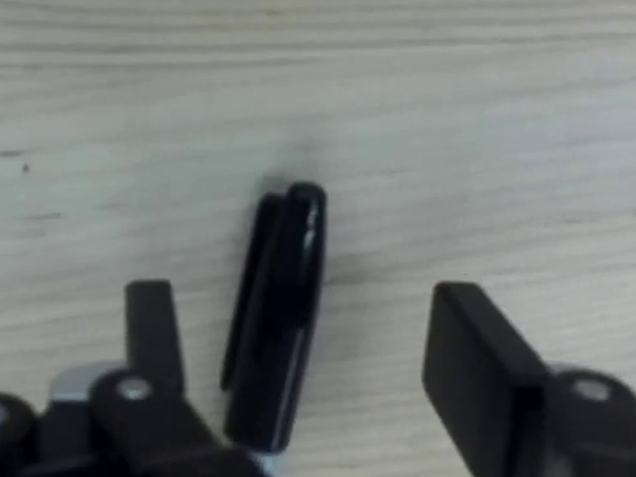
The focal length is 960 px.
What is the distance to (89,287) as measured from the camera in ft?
0.57

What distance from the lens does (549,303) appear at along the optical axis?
0.20m

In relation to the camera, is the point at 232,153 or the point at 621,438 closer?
the point at 621,438

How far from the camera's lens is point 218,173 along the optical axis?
17.5 centimetres

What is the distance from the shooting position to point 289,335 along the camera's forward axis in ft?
0.58

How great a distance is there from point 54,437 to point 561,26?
117 mm

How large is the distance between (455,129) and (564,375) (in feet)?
0.19

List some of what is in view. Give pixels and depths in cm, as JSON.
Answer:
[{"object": "slim pen", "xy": [286, 322], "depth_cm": 17.6}]

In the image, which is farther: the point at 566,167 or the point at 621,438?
the point at 566,167

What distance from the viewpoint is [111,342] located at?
17.9 centimetres

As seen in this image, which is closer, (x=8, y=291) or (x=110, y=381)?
(x=110, y=381)

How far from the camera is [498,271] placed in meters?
0.19

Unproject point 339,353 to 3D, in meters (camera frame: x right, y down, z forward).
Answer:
(0.004, 0.022, 0.189)

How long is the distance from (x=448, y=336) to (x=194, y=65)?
0.06 metres

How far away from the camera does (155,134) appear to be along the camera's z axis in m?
0.17

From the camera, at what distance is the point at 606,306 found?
7.79 inches

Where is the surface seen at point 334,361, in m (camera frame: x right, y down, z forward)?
(0.003, 0.024, 0.189)

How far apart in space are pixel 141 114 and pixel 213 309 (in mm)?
40
